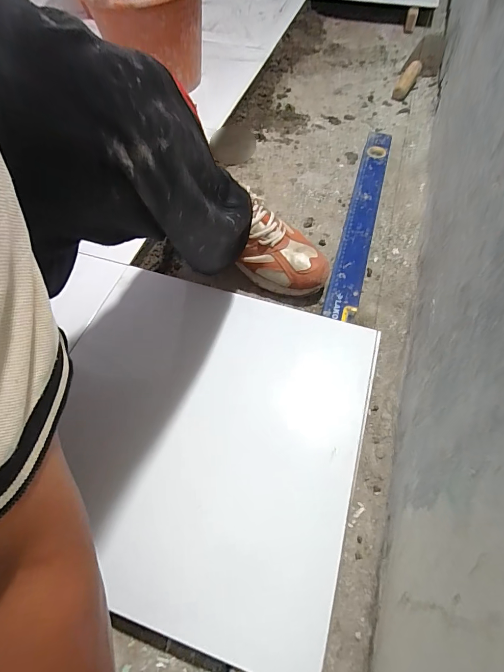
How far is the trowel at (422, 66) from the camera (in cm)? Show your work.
Opposite edges: (442, 32), (399, 101)
Physical size ≈ 21.2 cm
Size in the image = √((442 - 399)² + (101 - 32)²) = 81 px
Focal length ≈ 360 px
Depth = focal length · physical size / size in the image = 360 · 21.2 / 81 = 94.2 cm
